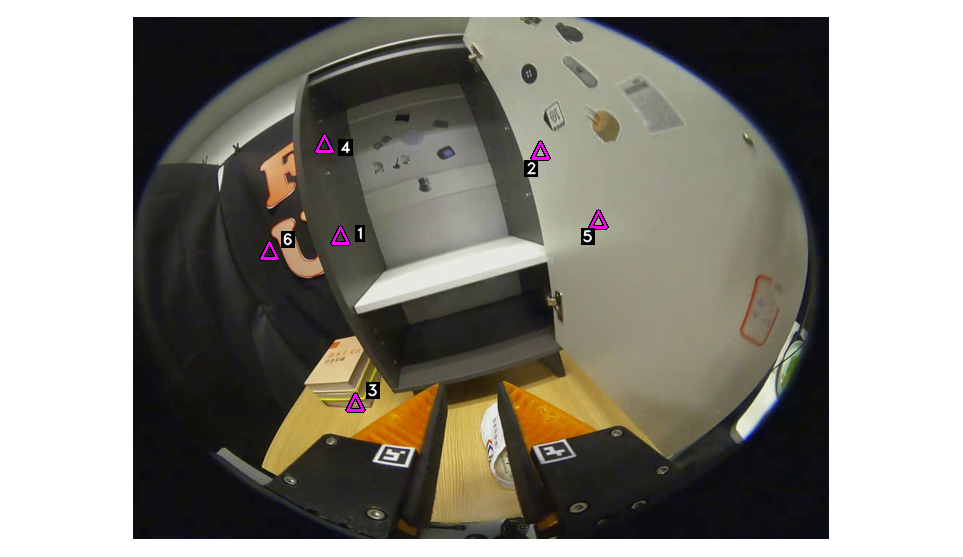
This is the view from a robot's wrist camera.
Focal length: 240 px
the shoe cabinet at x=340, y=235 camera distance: 34.7 centimetres
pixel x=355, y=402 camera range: 42.8 centimetres
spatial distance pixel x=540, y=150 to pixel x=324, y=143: 39.8 centimetres
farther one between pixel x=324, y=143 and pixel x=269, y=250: pixel x=269, y=250
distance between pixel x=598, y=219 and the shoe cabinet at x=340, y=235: 38.0 centimetres
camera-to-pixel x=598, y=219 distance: 21.3 centimetres
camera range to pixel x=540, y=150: 25.8 centimetres
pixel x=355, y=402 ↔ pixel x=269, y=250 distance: 75.6 centimetres
